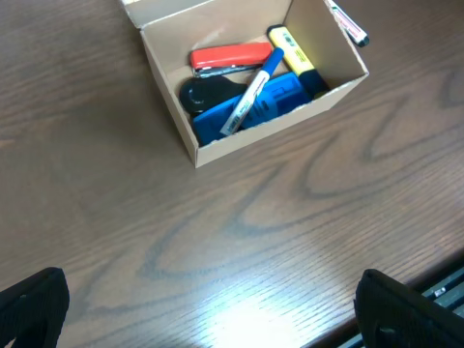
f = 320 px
the yellow highlighter horizontal offset from tool tip ... 0.108 m to the right
the yellow highlighter up/down from approach axis (gripper frame) ... 0.031 m up
the blue-capped marker approach-axis distance ahead of gripper ... 0.294 m
the blue-capped marker L-R distance from jaws ... 0.039 m to the right
fingers to the yellow highlighter forward along the approach axis ... 0.341 m
